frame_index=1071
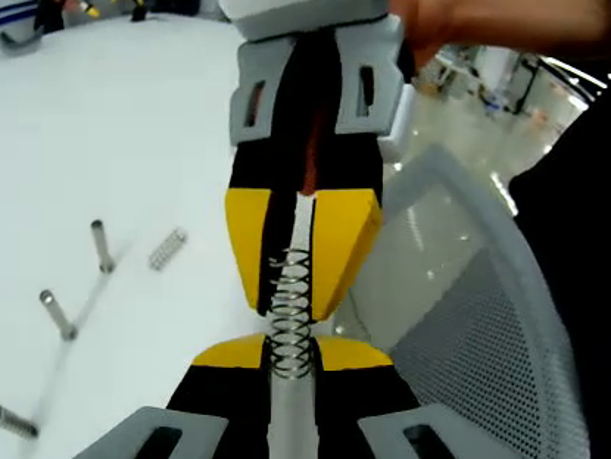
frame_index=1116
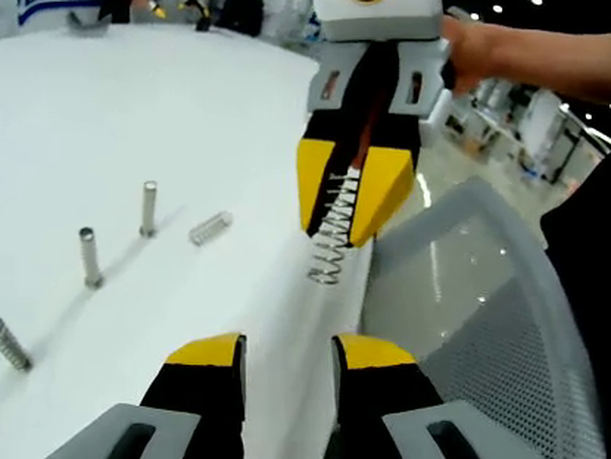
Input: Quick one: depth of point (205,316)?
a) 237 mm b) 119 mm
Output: a)
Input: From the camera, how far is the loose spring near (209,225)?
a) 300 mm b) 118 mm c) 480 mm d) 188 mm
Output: a)
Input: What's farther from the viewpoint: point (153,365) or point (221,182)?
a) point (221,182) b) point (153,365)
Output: a)
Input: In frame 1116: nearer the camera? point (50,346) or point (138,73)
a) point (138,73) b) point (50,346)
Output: b)
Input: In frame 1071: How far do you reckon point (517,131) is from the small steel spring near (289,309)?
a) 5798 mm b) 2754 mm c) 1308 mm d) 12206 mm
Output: a)
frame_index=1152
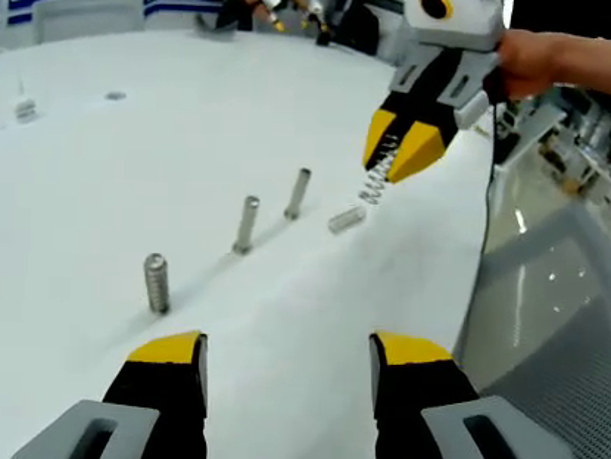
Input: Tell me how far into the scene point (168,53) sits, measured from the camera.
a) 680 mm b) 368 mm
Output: a)
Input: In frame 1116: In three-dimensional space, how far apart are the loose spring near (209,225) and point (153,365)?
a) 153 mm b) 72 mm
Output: a)
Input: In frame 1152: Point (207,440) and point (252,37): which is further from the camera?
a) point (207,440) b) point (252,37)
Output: b)
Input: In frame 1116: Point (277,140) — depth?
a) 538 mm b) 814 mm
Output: a)
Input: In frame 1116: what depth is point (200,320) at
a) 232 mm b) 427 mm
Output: a)
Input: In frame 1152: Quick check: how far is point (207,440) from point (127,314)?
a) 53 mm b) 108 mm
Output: b)
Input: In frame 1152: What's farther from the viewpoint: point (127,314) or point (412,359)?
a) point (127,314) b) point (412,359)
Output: a)
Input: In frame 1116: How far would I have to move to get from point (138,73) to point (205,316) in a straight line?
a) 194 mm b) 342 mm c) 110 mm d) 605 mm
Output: d)
